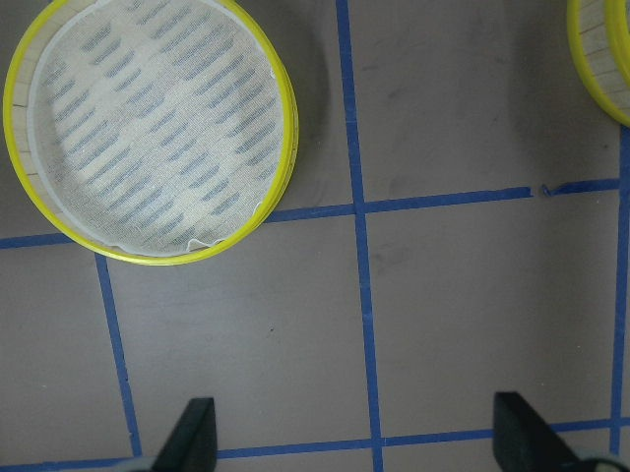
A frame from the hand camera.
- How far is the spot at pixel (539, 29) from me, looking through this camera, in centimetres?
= 38.3
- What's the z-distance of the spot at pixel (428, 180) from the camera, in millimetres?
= 407
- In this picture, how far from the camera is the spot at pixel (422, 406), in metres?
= 0.449
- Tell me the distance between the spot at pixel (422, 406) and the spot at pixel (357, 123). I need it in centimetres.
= 28.1
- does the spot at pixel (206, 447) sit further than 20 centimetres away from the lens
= No.
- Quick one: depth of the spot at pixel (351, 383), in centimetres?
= 44.5
